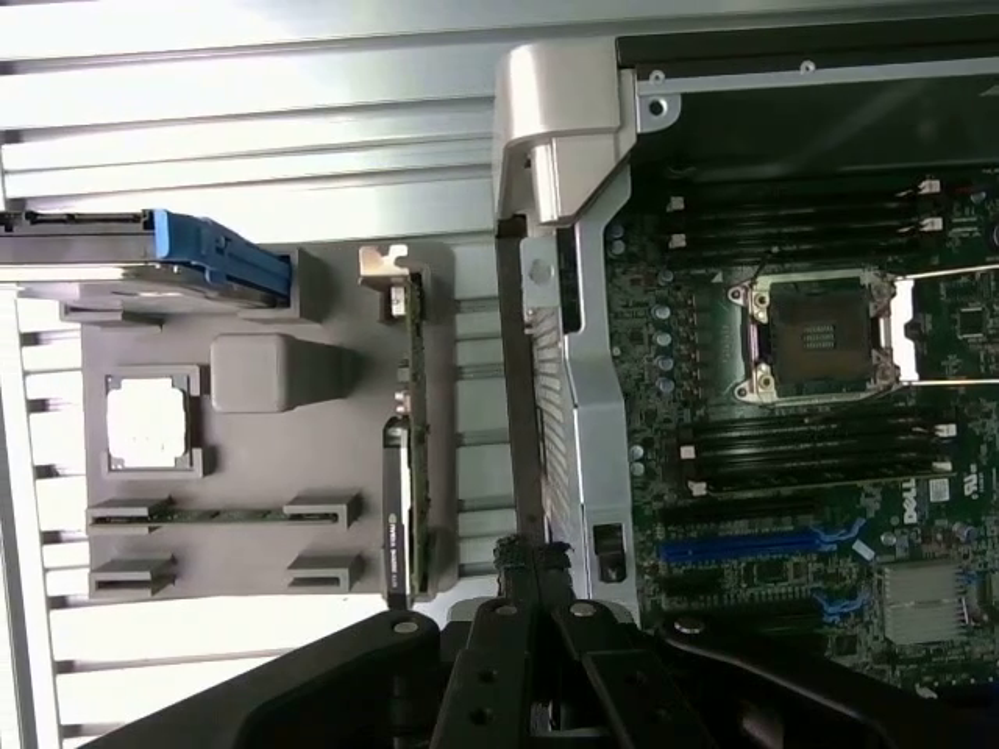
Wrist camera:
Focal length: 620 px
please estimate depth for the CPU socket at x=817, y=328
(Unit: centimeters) 35.0 centimeters from the camera.
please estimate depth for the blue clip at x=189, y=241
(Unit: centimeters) 21.0 centimeters from the camera.
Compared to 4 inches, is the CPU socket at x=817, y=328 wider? no
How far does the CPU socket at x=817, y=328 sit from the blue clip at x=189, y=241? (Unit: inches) Around 12.7 inches.
